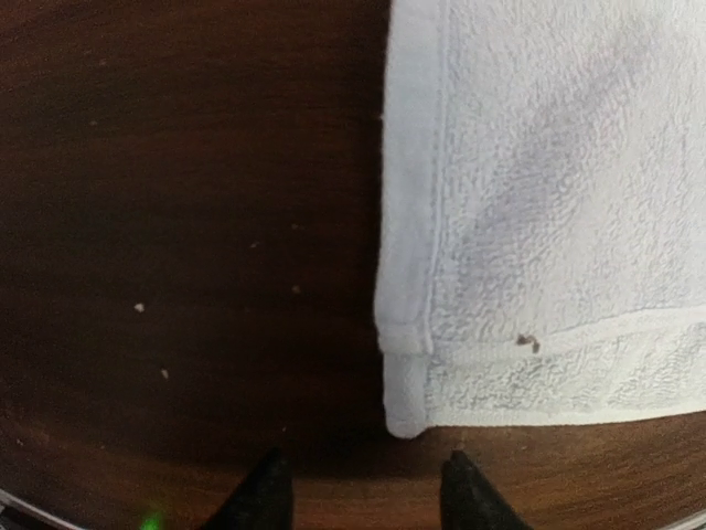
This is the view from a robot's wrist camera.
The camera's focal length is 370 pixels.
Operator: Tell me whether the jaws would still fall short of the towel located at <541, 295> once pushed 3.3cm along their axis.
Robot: No.
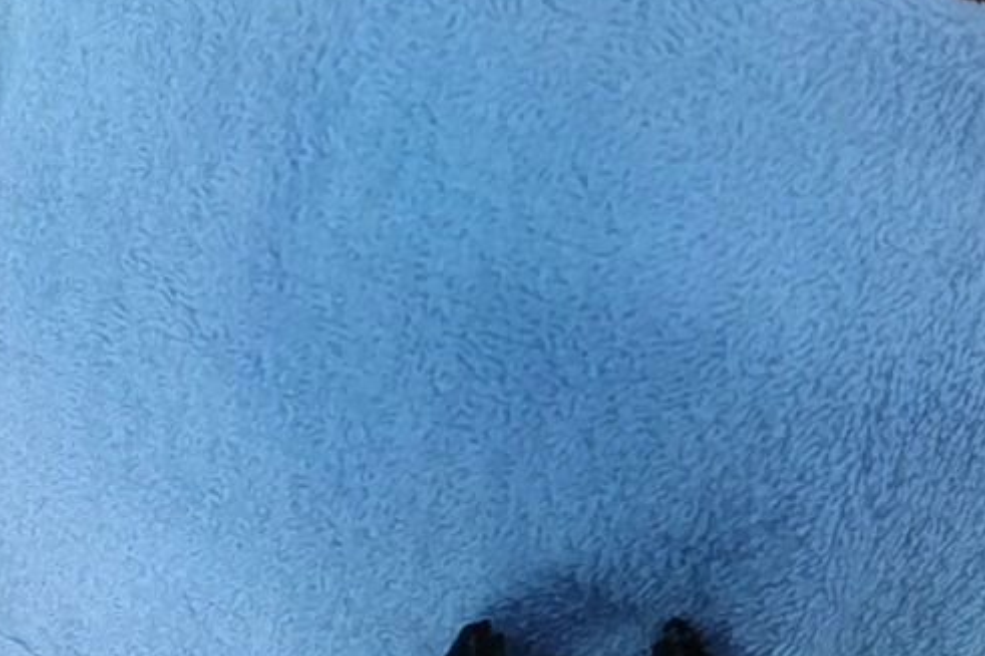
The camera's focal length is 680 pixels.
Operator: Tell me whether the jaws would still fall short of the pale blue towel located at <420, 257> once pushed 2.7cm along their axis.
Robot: No.
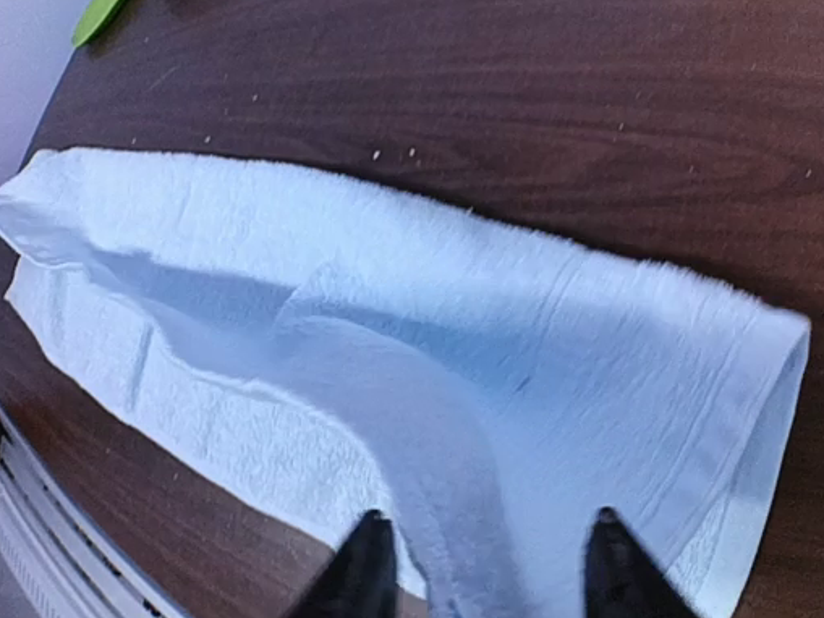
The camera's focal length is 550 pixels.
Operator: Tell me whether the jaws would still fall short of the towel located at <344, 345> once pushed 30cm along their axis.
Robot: No.
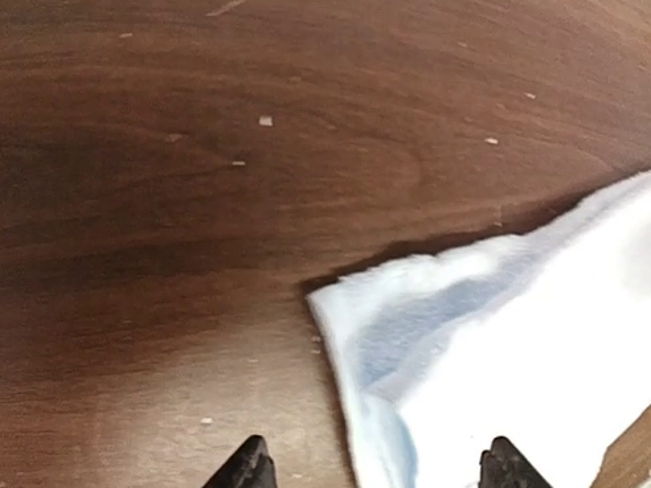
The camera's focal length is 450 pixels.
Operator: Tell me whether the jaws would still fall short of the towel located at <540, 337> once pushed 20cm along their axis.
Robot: No.
